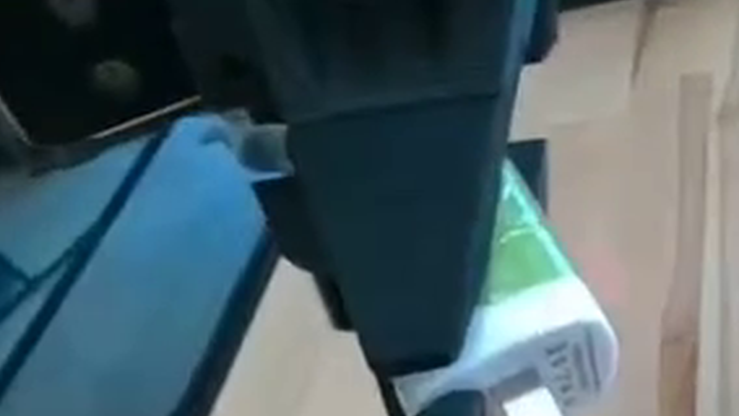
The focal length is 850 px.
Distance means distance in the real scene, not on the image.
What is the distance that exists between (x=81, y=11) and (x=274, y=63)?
71 millimetres

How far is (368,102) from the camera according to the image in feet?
0.404

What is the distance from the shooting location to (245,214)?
210.5cm

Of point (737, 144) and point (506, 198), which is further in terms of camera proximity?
point (737, 144)

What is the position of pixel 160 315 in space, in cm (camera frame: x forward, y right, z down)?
(197.8, -44.4, 24.1)

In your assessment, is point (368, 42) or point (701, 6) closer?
point (368, 42)

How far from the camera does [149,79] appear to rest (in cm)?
19.4

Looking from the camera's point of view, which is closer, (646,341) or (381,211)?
(381,211)

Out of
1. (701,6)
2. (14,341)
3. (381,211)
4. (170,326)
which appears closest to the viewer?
(381,211)

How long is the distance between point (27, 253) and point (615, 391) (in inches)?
92.99

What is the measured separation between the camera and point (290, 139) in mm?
121

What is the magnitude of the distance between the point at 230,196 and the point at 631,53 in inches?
70.70

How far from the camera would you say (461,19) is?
0.414 ft

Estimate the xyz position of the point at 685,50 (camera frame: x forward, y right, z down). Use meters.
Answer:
(0.435, 0.169, -0.086)

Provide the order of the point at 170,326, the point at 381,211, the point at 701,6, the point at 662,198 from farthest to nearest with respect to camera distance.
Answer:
the point at 170,326
the point at 701,6
the point at 662,198
the point at 381,211

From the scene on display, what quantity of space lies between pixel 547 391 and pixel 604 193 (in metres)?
0.295

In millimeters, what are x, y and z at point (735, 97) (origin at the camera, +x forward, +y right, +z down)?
(392, 179, -56)

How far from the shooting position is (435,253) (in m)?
0.111

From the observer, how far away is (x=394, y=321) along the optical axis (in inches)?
4.25

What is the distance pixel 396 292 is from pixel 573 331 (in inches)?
0.92

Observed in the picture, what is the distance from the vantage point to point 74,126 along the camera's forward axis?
0.193 m

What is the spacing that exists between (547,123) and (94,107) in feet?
0.971

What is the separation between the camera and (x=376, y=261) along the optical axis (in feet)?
0.367
